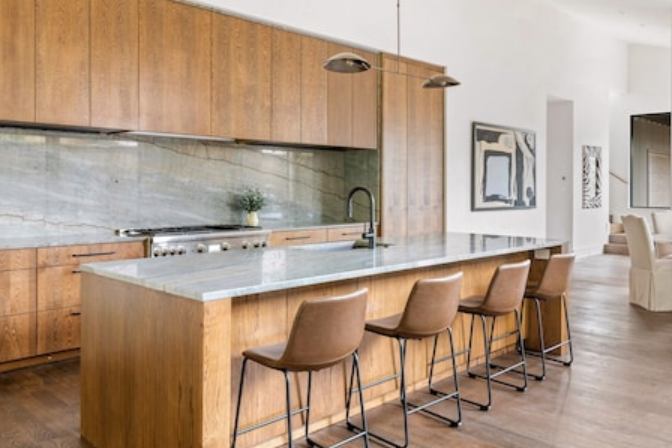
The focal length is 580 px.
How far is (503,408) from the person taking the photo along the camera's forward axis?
10.7 ft

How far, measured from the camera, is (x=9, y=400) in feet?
11.3

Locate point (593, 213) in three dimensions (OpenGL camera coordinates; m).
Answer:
(4.59, 0.19, -10.09)

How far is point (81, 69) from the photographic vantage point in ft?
13.4

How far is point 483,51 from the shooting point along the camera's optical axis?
759cm

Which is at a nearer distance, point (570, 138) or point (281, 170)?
point (281, 170)

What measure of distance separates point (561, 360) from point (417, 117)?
10.9 ft

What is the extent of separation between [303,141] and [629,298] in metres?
3.93

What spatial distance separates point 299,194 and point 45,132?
96.3 inches

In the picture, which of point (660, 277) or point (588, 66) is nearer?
point (660, 277)

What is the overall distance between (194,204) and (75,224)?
1.00 m

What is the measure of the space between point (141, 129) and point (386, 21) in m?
3.09

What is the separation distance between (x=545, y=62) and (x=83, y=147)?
7.01 meters

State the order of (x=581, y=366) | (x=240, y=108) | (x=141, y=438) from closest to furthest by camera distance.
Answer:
(x=141, y=438) → (x=581, y=366) → (x=240, y=108)

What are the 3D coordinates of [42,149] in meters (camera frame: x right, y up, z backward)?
(-2.15, 0.56, -4.38)

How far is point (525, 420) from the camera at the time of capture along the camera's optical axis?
3.09 metres

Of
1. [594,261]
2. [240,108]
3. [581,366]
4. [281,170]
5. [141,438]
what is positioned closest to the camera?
[141,438]

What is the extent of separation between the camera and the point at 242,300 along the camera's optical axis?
267 centimetres

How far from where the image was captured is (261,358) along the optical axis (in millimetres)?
2405

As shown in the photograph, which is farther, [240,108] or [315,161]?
[315,161]

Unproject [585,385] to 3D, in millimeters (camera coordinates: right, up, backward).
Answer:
(1567, -1011, -3612)

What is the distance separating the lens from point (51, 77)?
3.95 m

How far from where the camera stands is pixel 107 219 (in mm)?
4714
